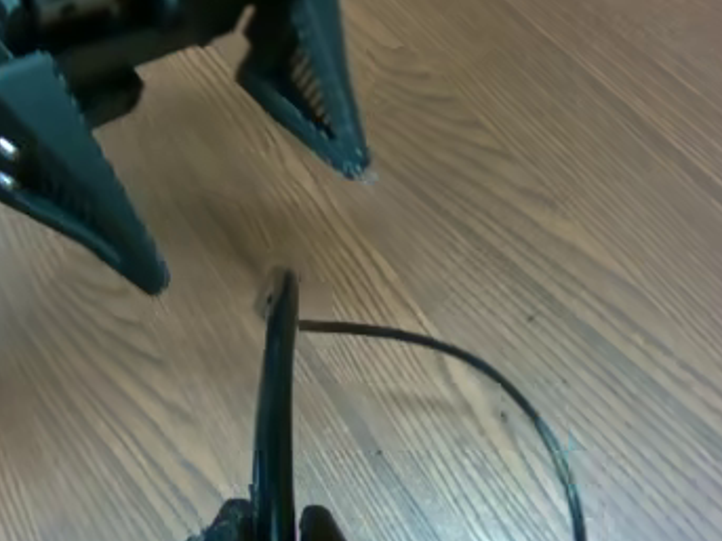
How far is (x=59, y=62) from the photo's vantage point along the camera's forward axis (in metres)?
0.228

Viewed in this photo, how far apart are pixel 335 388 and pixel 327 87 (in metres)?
0.228

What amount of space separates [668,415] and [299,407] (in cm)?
21.8

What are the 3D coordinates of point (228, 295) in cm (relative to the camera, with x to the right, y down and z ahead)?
(-9.3, 1.8, 47.1)

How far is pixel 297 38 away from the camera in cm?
26.9

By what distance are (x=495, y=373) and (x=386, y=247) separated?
0.113 meters

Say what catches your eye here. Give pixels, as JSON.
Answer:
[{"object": "cable", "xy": [281, 386]}]

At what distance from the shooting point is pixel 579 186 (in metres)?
0.485

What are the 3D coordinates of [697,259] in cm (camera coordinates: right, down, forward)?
(21.2, -0.6, 45.5)

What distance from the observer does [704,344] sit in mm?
431

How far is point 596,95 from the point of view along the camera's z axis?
1.691 ft

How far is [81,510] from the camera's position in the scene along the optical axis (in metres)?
0.415

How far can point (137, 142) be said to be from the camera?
0.536 metres

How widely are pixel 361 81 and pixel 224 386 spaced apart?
0.262 metres

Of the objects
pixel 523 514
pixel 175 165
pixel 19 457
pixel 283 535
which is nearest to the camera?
pixel 283 535

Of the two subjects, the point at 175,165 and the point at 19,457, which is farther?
the point at 175,165

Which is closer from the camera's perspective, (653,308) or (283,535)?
(283,535)

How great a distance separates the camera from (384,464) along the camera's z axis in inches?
16.28
